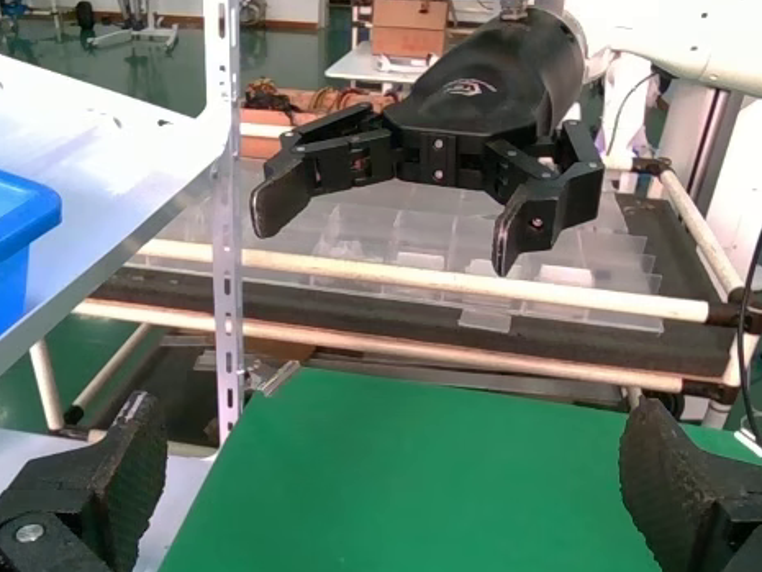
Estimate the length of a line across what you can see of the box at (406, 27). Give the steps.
Real span ≈ 34.1 cm
Opposite edges: (372, 27), (446, 27)
Apparent span = 446 - 372 = 74 px
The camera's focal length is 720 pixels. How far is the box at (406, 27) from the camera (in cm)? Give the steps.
Distance from the camera = focal length × real span / apparent span = 720 × 34.1 / 74 = 331.8 cm
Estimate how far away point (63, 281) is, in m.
0.391
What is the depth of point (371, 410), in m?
0.771
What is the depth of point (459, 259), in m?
1.067
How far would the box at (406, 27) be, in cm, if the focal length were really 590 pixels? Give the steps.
Distance from the camera = focal length × real span / apparent span = 590 × 34.1 / 74 = 271.9 cm
